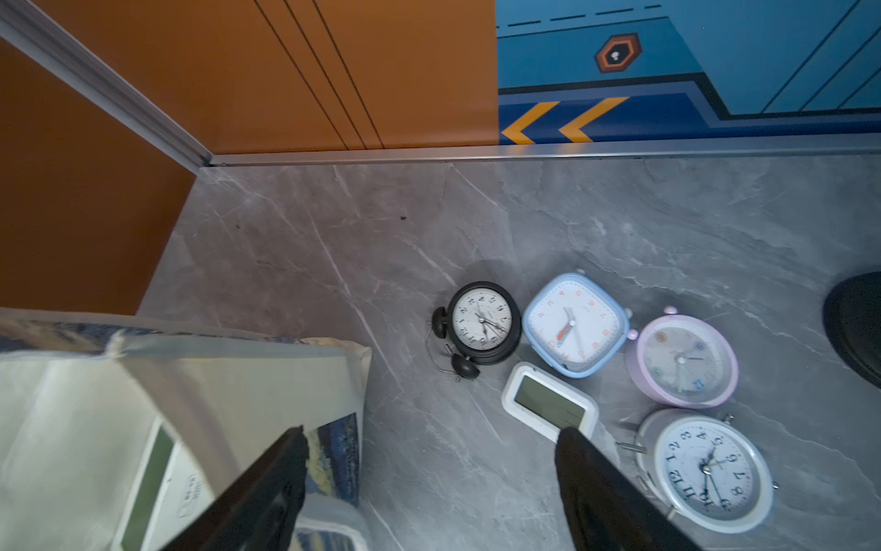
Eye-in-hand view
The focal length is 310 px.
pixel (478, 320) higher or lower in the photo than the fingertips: Higher
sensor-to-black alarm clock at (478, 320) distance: 35.8 cm
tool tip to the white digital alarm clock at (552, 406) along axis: 16.4 cm
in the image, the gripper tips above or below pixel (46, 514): Above
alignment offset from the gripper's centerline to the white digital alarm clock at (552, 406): Right 12.2 cm, down 17.2 cm
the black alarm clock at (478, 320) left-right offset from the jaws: Right 5.2 cm
